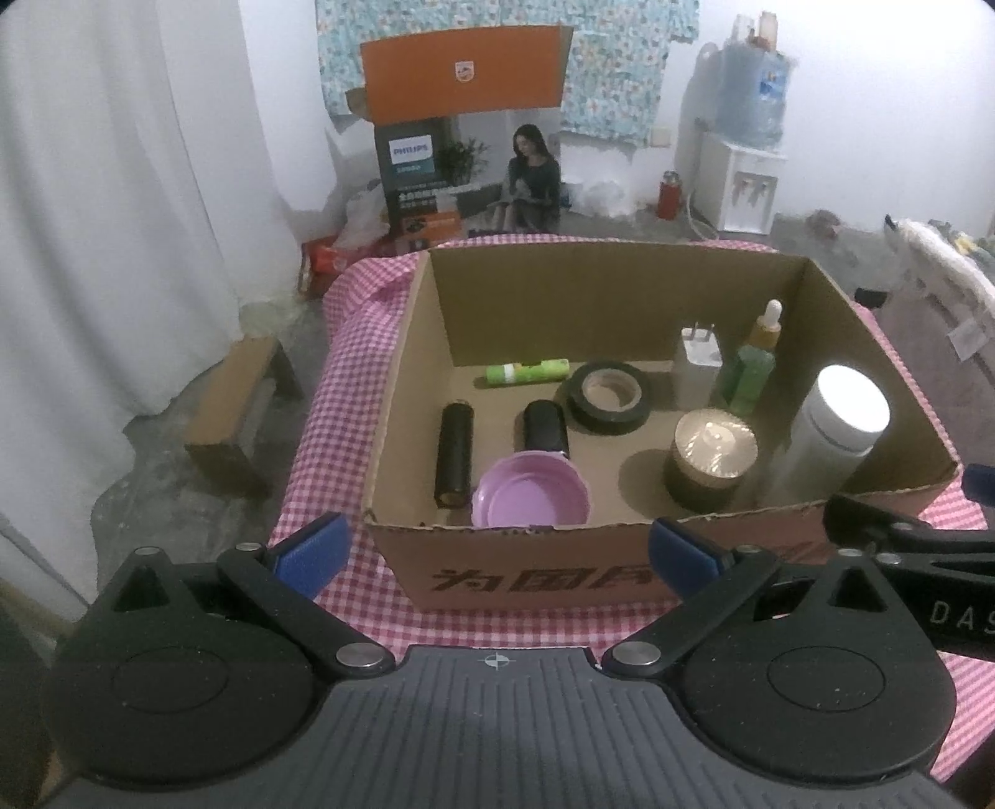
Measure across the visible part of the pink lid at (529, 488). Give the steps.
Real size: about 6.2 cm
Endpoints: (475, 490), (586, 487)
Size in pixels = sqrt((586 - 475)^2 + (490 - 487)^2) = 111 px
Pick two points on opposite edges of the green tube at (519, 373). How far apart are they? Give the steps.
Real size: about 6.6 cm
Endpoints: (481, 377), (571, 369)
Size in pixels = sqrt((571 - 481)^2 + (377 - 369)^2) = 90 px
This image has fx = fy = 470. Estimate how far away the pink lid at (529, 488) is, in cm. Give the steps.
Depth = focal length * real size / size in pixels = 470 * 6.2 / 111 = 26.3 cm
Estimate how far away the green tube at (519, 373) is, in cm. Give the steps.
Depth = focal length * real size / size in pixels = 470 * 6.6 / 90 = 34.5 cm
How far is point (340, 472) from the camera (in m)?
0.302
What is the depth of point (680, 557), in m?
0.101
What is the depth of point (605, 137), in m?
1.440
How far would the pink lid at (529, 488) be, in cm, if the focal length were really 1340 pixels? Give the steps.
Depth = focal length * real size / size in pixels = 1340 * 6.2 / 111 = 74.8 cm
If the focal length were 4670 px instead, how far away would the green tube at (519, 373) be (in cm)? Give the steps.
Depth = focal length * real size / size in pixels = 4670 * 6.6 / 90 = 342.5 cm
